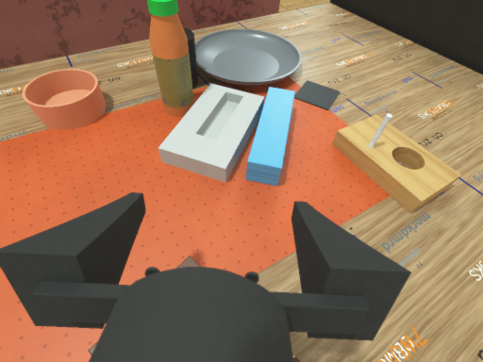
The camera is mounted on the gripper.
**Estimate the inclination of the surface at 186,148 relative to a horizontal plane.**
~0 degrees

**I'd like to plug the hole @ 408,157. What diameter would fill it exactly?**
~3.6 centimeters

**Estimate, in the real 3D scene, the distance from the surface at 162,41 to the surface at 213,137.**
~11.7 centimeters

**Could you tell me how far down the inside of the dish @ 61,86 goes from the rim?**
~2.9 centimeters

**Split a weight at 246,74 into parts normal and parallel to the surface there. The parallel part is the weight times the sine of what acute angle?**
~0 degrees

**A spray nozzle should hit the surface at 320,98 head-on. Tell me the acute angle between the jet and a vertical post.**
~0 degrees

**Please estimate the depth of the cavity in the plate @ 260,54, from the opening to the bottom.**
~2.0 centimeters

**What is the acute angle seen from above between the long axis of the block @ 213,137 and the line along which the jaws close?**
~72 degrees

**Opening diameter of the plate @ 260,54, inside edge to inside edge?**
~17.7 centimeters

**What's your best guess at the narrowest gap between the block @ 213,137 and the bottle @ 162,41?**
~1.0 centimeters

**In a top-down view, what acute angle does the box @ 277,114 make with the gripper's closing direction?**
~79 degrees

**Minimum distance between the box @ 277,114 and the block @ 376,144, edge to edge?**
~6.0 centimeters

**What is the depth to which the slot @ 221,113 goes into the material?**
~1.3 centimeters

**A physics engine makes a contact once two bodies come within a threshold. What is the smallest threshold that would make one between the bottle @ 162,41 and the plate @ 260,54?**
~4.8 centimeters

